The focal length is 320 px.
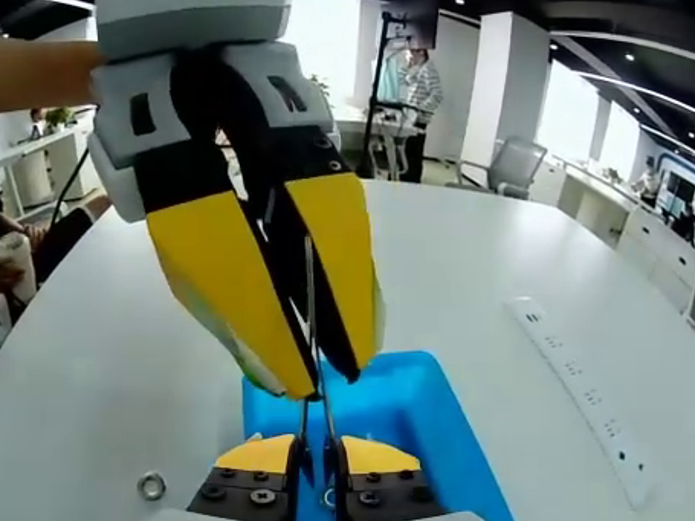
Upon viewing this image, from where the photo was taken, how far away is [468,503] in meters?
0.13

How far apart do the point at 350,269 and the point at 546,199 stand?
311.7cm

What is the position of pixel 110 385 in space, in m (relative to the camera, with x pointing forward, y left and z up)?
(0.186, 0.182, -0.093)

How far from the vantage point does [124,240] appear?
375 millimetres

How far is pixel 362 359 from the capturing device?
0.07 meters

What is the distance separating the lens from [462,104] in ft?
13.03

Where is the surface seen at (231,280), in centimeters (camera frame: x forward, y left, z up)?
(6.1, 2.3, -0.4)

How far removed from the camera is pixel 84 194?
2.46 metres

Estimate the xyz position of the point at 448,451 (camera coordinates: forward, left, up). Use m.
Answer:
(0.162, -0.063, -0.112)

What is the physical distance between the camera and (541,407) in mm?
229

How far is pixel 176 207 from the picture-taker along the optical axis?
0.207ft

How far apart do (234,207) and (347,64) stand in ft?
14.23

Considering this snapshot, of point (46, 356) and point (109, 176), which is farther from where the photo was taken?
point (46, 356)

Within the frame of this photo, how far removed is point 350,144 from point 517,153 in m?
1.38

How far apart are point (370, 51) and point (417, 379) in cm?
440.0

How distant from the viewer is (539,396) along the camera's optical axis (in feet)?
0.79

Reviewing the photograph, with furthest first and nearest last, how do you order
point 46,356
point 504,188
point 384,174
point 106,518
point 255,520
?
point 384,174, point 504,188, point 46,356, point 106,518, point 255,520

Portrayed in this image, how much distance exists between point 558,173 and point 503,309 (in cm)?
280.9

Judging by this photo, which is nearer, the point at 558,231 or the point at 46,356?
the point at 46,356

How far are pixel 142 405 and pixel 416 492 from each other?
0.677 feet

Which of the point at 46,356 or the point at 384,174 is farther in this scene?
the point at 384,174

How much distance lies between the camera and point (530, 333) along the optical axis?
1.036 ft

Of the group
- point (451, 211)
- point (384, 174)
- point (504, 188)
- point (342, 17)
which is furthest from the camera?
point (342, 17)
